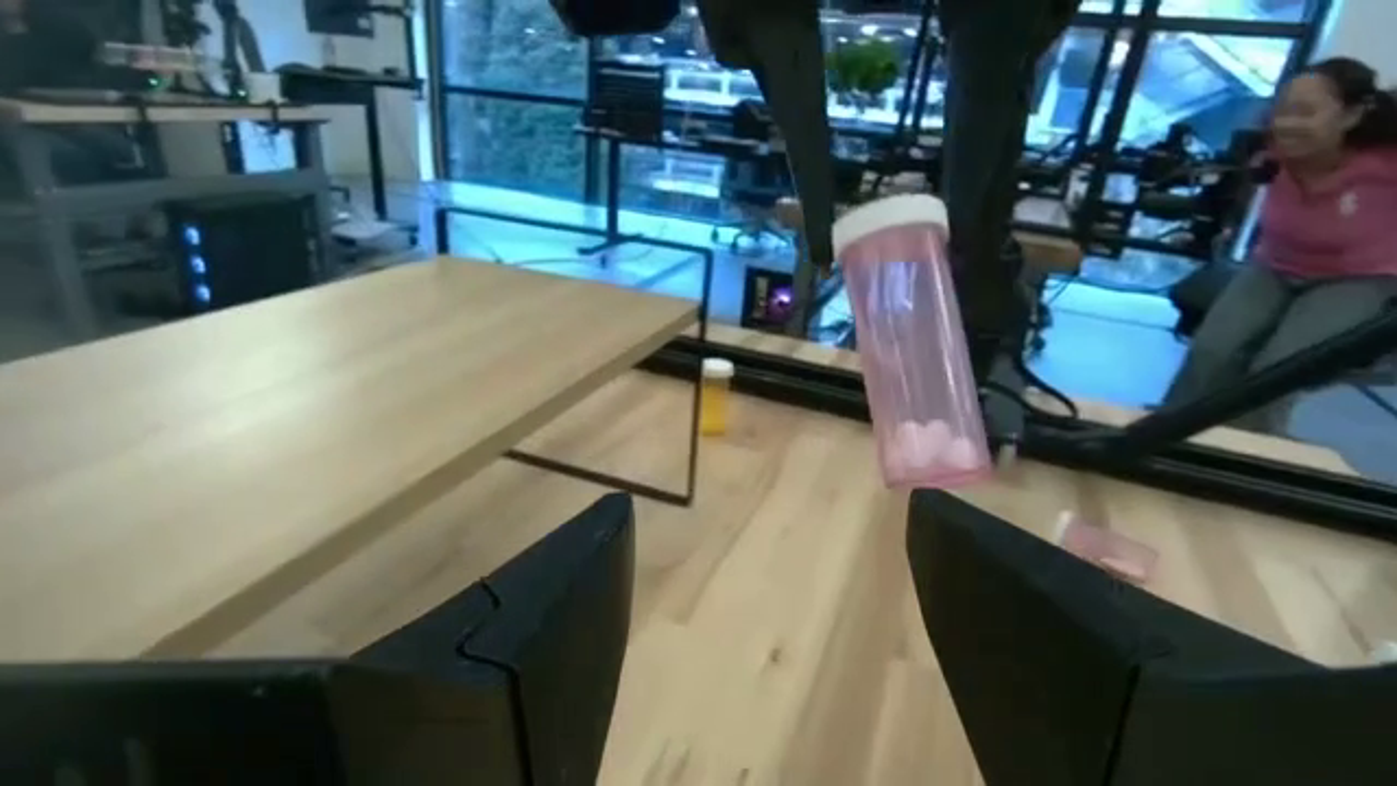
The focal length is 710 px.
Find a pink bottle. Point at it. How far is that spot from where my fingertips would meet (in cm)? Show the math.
Where the fingertips would meet: pixel (771, 523), depth ≈ 11.0 cm
Pink bottle: pixel (889, 232), depth ≈ 15.2 cm
Forward = object depth − fingertip depth = 15.2 − 11.0 = 4.2 cm
Right of the fingertips ≈ 3.0 cm
Down from the fingertips ≈ -5.5 cm
Total distance = √(forward² + right² + down²) = √(4.2² + 3.0² + (-5.5)²) = 7.5 cm
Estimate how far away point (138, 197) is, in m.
2.797
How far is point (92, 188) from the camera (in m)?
2.680
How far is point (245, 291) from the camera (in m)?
3.005
